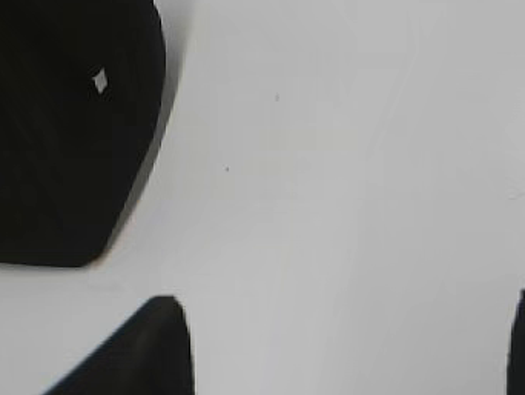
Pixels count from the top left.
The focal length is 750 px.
- How far do I need to slide sideways to line up with the bag at (14, 36)?
- Left 131 mm.
- As viewed from the wrist camera, by how much is the bag at (14, 36) above or below the gripper's line?
- Up 6 mm.
- Along the gripper's forward direction, how far do the fingertips have left to the bag at (14, 36)?
- 205 mm.
